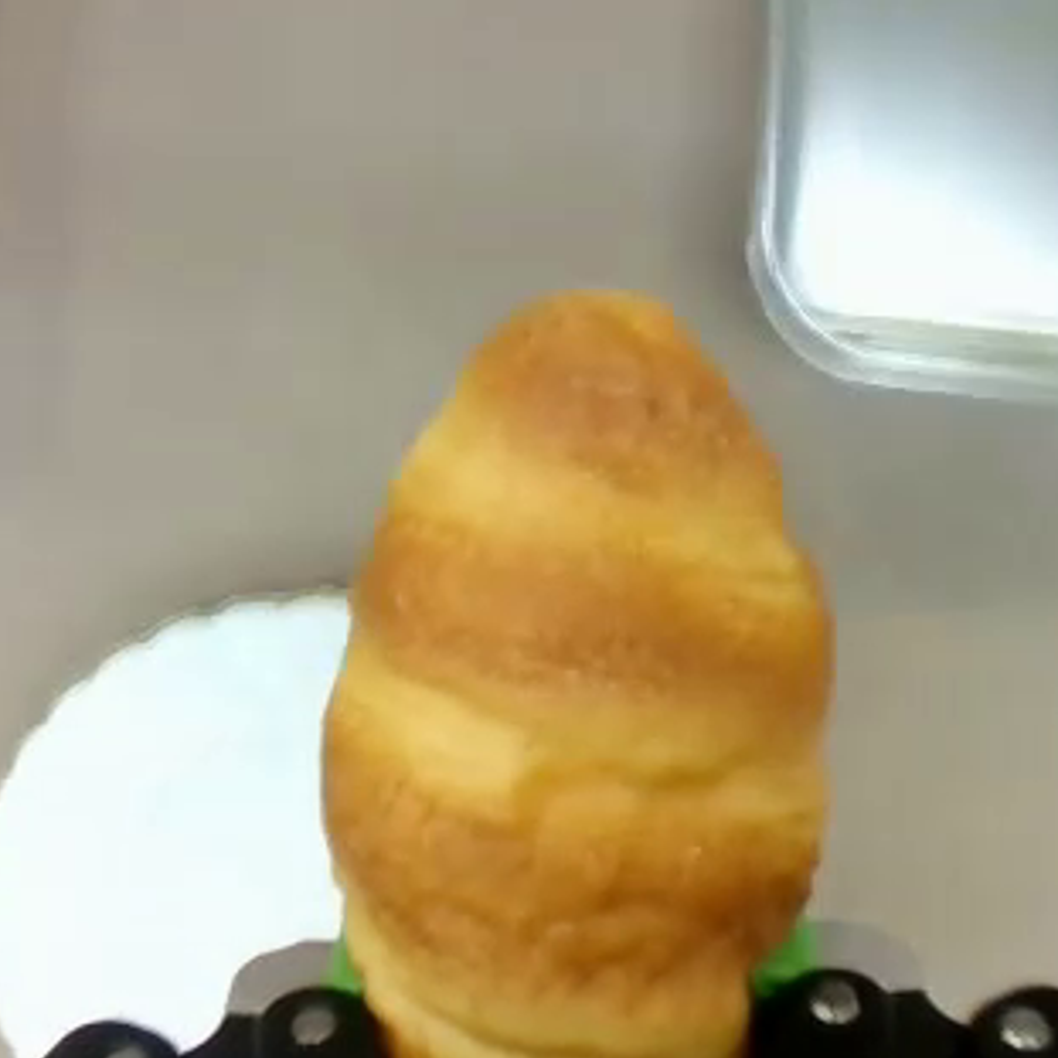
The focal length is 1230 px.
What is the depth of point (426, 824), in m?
0.10
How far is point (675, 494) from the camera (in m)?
0.10
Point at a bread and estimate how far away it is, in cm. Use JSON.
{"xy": [573, 794], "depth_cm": 9.6}
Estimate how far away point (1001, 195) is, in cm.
29.3
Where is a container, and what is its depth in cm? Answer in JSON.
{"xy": [1022, 175], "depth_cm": 29.2}
